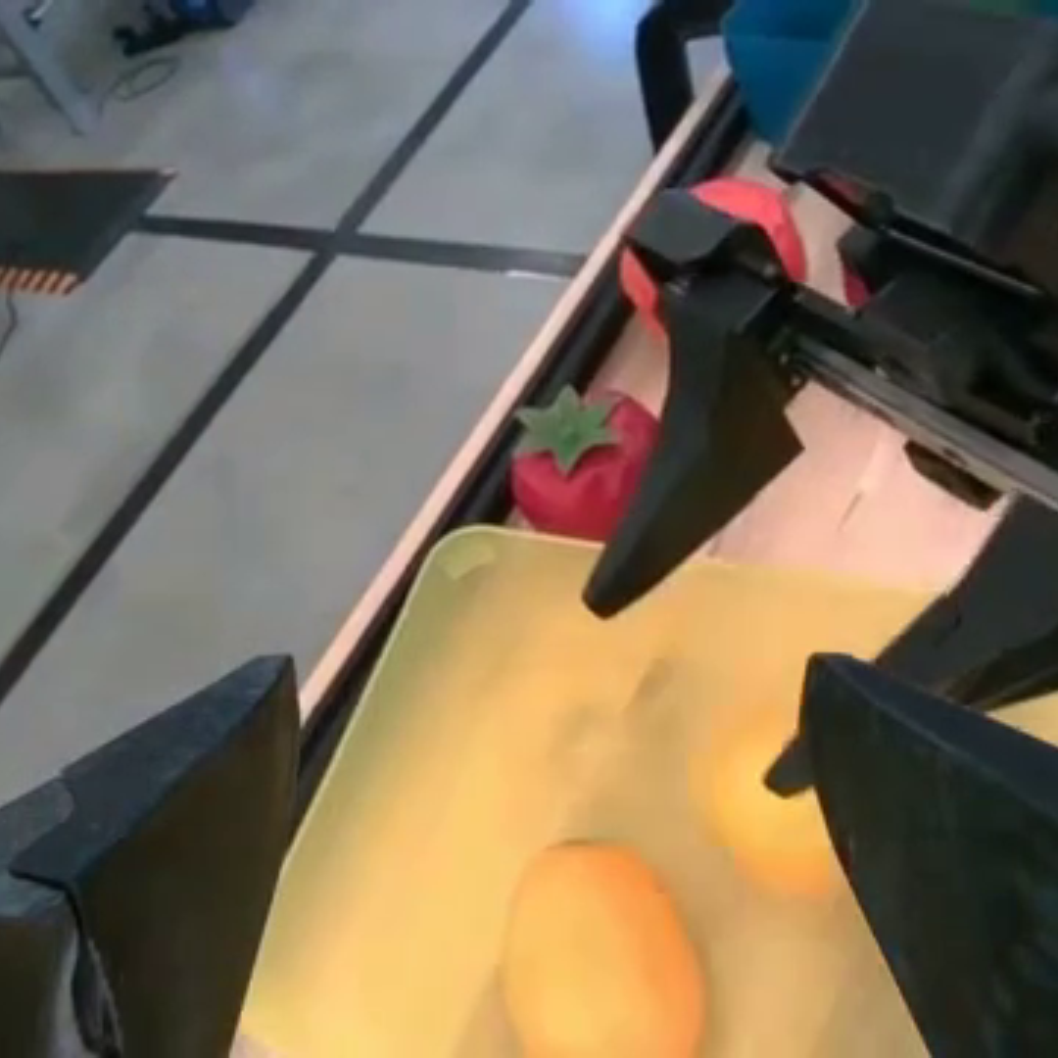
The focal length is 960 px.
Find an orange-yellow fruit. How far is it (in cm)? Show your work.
Location: (606, 988)
Endpoints: (506, 950), (692, 950)
Size in pixels = 692 - 506 = 186 px
Real size ≈ 5.5 cm
Depth = focal length * real size / size in pixels = 960 * 5.5 / 186 = 28.4 cm
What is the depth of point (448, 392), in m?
1.740
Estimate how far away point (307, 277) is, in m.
2.112
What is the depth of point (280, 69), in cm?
278.0
